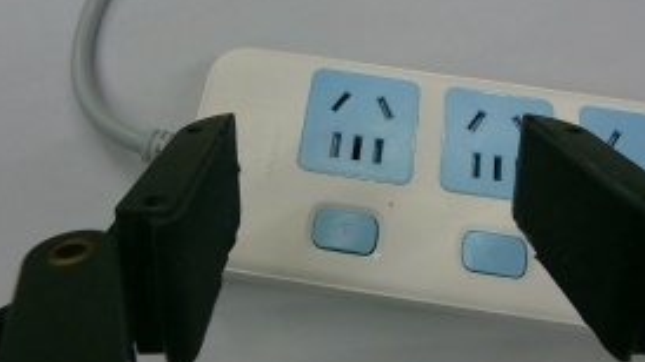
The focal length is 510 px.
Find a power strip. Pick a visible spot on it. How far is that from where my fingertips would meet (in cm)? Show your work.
Where the fingertips would meet: at (380, 149), depth ~ 11.4 cm
Power strip: at (380, 144), depth ~ 15.6 cm
Ahead = object depth - fingertip depth = 15.6 - 11.4 = 4.2 cm
Right of the fingertips ~ 0.4 cm
Down from the fingertips ~ 0.1 cm
Total distance = sqrt(ahead**2 + right**2 + down**2) = sqrt(4.2**2 + 0.4**2 + 0.1**2) = 4.2 cm
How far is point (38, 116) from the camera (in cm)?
19.0
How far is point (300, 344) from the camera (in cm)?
16.1
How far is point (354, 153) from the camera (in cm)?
15.5
